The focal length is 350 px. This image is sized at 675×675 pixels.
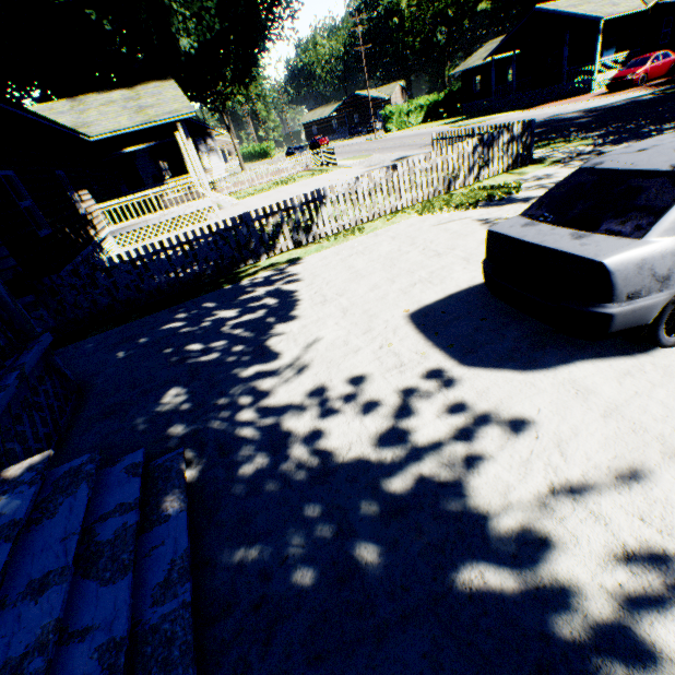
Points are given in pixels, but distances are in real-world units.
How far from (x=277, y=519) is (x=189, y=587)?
2.44 ft

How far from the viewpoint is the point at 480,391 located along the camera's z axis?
3561 millimetres

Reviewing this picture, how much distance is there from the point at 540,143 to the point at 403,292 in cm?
1262

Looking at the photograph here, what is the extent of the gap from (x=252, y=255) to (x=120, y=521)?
7.38 meters

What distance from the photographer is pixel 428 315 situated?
5.05 m

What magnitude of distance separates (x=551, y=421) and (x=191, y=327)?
6.01 metres

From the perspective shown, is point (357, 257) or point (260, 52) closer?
point (357, 257)

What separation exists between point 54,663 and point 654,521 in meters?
3.76

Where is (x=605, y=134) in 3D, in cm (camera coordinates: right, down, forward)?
(973, -736, 1269)

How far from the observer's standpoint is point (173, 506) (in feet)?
9.94

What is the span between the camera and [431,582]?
2.26 metres

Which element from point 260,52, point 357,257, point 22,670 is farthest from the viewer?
point 260,52

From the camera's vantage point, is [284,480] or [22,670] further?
[284,480]

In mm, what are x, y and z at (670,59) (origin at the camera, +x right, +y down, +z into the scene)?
(22139, -18513, 23270)

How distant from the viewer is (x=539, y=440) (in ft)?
9.64

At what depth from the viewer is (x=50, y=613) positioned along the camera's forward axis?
2077mm

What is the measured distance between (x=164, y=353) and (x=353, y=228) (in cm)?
621

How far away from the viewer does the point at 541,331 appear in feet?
13.6

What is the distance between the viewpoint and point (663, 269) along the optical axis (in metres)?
2.97

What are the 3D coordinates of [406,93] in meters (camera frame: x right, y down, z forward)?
(14.67, -51.67, 73.80)

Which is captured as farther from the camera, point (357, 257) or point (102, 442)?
point (357, 257)

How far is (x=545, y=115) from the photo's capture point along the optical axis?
22148 mm

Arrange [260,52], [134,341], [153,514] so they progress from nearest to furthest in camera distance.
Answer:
1. [153,514]
2. [134,341]
3. [260,52]
